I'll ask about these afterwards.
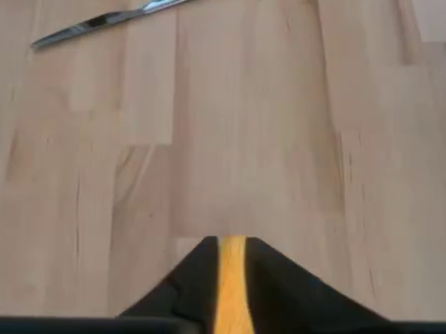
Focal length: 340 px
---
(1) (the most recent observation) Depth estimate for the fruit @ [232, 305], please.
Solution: 205 millimeters
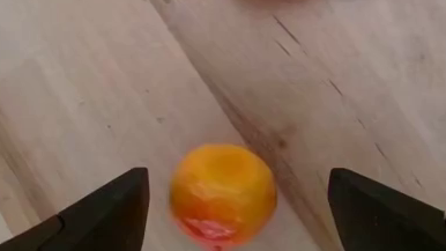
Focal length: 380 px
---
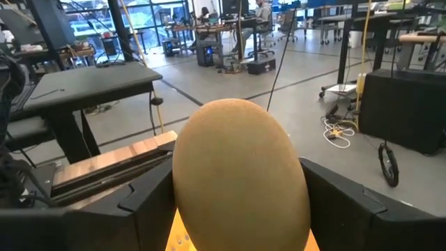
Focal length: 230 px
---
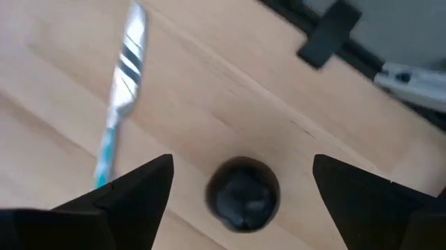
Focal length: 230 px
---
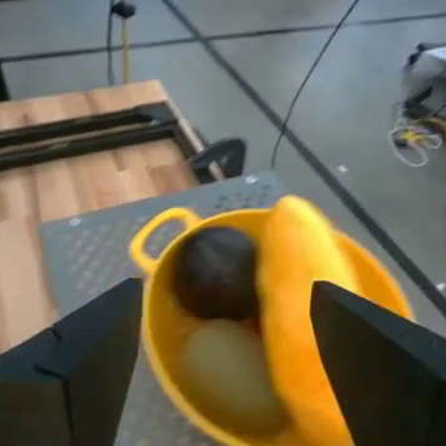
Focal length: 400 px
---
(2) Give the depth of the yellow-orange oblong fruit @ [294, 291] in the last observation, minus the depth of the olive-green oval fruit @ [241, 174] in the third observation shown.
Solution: 105 millimeters
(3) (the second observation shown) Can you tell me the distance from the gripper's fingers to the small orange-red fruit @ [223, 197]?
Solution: 10 millimeters
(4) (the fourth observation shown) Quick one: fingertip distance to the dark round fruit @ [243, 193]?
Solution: 53 millimeters
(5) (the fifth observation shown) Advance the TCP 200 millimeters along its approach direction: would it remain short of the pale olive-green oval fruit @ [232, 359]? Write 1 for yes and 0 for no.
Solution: 0
